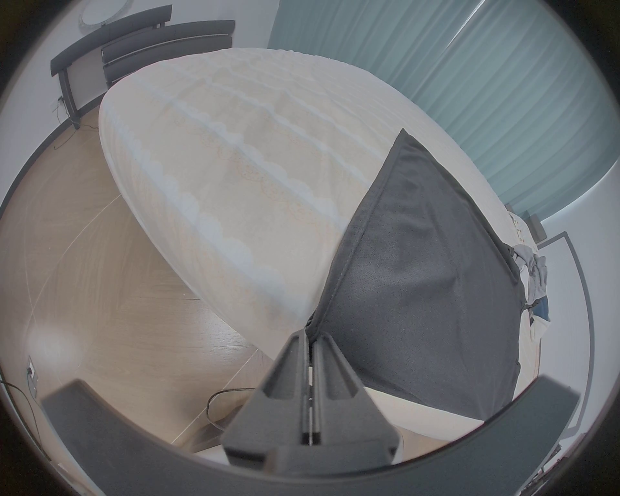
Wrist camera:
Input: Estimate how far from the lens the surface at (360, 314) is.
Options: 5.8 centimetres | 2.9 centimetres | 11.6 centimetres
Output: 11.6 centimetres
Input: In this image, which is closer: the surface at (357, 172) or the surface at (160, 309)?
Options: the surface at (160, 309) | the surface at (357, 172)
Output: the surface at (357, 172)
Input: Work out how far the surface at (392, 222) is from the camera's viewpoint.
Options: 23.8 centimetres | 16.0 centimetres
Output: 16.0 centimetres
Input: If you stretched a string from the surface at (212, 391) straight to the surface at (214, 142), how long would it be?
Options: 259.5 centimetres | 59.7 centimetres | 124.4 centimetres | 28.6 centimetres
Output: 59.7 centimetres
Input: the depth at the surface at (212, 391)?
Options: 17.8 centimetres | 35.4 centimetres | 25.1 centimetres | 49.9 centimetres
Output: 35.4 centimetres
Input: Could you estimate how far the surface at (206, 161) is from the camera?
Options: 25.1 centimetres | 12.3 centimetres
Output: 12.3 centimetres
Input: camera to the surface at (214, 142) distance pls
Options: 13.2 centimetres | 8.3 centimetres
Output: 13.2 centimetres
